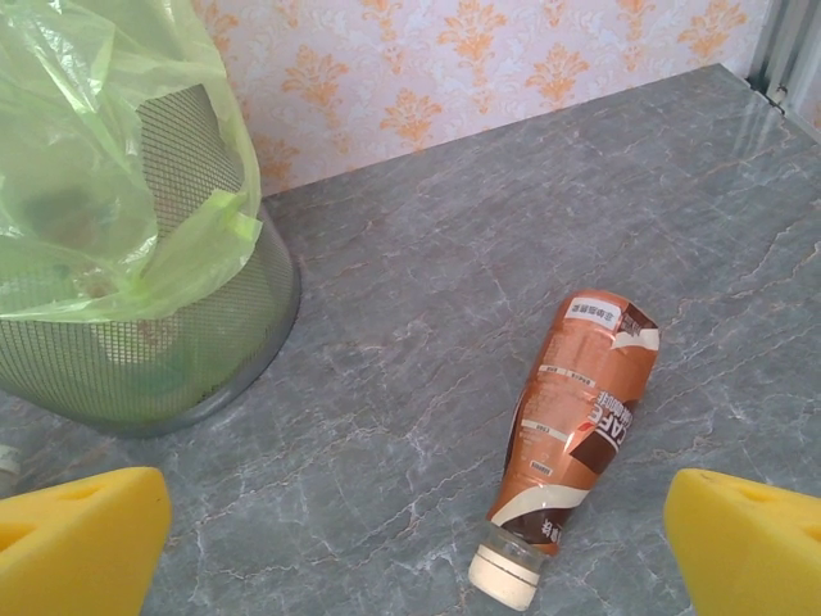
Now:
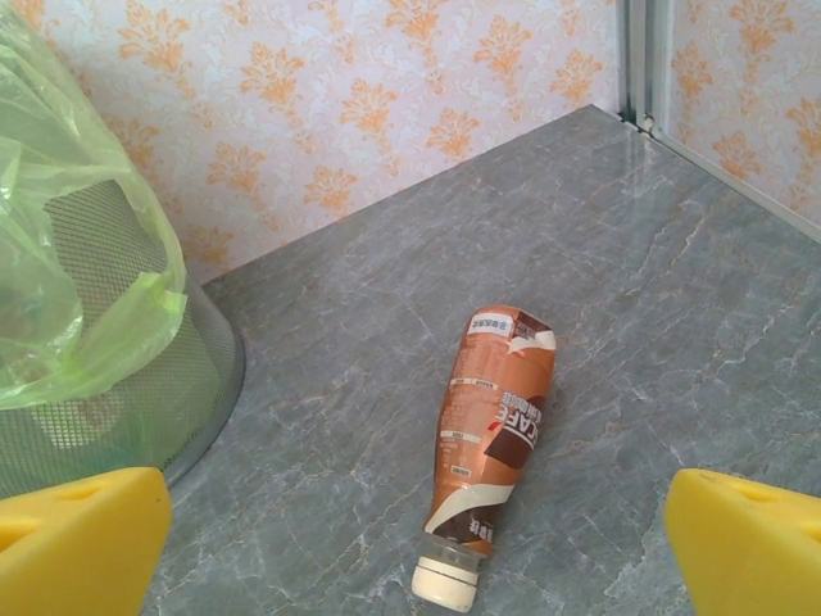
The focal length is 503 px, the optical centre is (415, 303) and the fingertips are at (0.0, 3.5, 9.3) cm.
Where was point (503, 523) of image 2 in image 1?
[568, 523]
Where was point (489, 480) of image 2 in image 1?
[569, 483]
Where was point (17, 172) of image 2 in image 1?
[109, 61]
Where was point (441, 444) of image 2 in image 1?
[521, 434]
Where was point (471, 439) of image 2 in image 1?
[557, 436]
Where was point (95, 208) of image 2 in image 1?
[181, 113]
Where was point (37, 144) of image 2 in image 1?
[129, 27]
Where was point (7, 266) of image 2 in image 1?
[84, 170]
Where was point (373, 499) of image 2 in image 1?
[429, 468]
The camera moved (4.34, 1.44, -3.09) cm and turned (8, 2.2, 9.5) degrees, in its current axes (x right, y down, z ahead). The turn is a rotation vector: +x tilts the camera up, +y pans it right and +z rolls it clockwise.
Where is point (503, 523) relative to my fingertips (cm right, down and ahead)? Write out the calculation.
Match in image 1: (568, 523)
Lens distortion: small
Corrected for the turn = (568, 523) rotated by (-8, -2.2, -9.5) degrees = (599, 579)
Parallax in x = 599 - 503 = 96 px
Pixels from centre = 599 - 415 = 184 px
Depth = (focal length × move right - pixels from centre × move ahead) / parallax = (503 × 4.34 - 184 × (-3.09)) / 96 = (2183.02 - (-568.56)) / 96 = 2751.58 / 96 = 28.7 cm
Right of the camera = (x - centre x) × depth / focal length = (503 - 415) × 28.7 / 503 = 5.0 cm
Down from the camera = (y - centre y) × depth / focal length = (523 - 303) × 28.7 / 503 = 12.6 cm
Offset = (right, down, depth) - fingertips = (5.0, 12.6, 28.7) - (0.0, 3.5, 9.3) = (5.0, 9.1, 19.4) cm
Would closing now pinch that exact spot? no
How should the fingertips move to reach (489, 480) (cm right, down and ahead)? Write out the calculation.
Match in image 1: (569, 483)
Lens distortion: small
Corrected for the turn = (569, 483) rotated by (-8, -2.2, -9.5) degrees = (591, 535)
Parallax in x = 591 - 489 = 102 px
Pixels from centre = 591 - 415 = 176 px
Depth = (focal length × move right - pixels from centre × move ahead) / parallax = (503 × 4.34 - 176 × (-3.09)) / 102 = (2183.02 - (-543.84)) / 102 = 2726.86 / 102 = 26.7 cm
Right of the camera = (x - centre x) × depth / focal length = (489 - 415) × 26.7 / 503 = 3.9 cm
Down from the camera = (y - centre y) × depth / focal length = (480 - 303) × 26.7 / 503 = 9.4 cm
Offset = (right, down, depth) - fingertips = (3.9, 9.4, 26.7) - (0.0, 3.5, 9.3) = (3.9, 5.9, 17.4) cm
Would closing now pinch that exact spot? no
